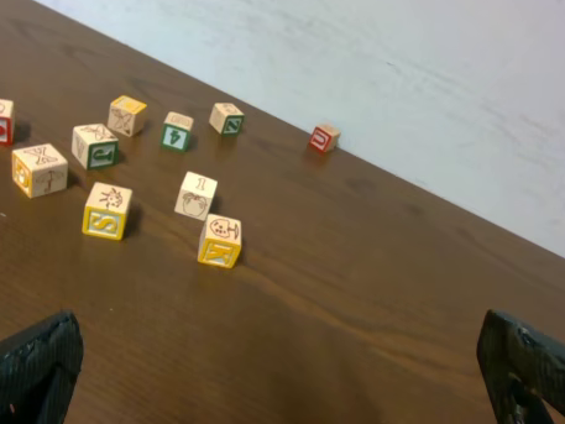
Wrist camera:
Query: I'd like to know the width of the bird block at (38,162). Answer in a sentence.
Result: It's about 4.3 cm across.
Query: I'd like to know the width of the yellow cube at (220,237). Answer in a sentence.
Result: It's about 3.3 cm across.
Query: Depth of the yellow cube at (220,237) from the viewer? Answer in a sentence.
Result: I'd say 32.3 cm.
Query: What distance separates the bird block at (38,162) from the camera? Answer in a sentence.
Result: It's about 31.5 cm away.
